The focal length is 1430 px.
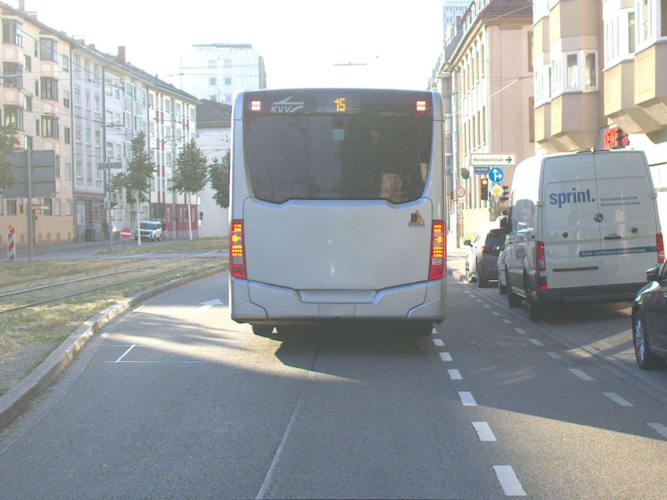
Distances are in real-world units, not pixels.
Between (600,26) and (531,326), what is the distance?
2245cm

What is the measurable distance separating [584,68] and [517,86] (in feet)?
93.1

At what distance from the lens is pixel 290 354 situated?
17014 mm

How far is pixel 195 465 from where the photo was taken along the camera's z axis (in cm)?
918

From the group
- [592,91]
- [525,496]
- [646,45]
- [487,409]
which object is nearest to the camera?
[525,496]

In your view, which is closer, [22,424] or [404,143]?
[22,424]

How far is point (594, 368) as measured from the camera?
1534 cm

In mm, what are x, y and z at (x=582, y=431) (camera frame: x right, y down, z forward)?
(1866, 1357, 10714)

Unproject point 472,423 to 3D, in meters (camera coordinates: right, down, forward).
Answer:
(1.08, 1.35, 11.11)

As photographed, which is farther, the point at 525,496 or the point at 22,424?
the point at 22,424

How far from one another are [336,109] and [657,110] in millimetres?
17596

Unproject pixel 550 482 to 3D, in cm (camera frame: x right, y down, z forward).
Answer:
(132, 141, 871)

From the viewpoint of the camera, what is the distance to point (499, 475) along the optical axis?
889cm

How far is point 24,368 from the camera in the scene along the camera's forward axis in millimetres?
14479

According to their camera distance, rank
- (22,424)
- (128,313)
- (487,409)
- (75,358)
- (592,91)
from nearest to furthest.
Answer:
(22,424)
(487,409)
(75,358)
(128,313)
(592,91)

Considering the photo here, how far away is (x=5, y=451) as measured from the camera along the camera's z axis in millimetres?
9732

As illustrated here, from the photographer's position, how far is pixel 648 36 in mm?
32136

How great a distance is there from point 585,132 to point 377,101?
27338mm

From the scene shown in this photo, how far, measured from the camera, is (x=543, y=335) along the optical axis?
1994 cm

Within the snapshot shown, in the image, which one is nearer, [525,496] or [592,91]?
[525,496]

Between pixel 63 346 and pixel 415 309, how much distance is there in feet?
14.1

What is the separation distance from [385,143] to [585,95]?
27.3 meters

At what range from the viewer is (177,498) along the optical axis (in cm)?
810
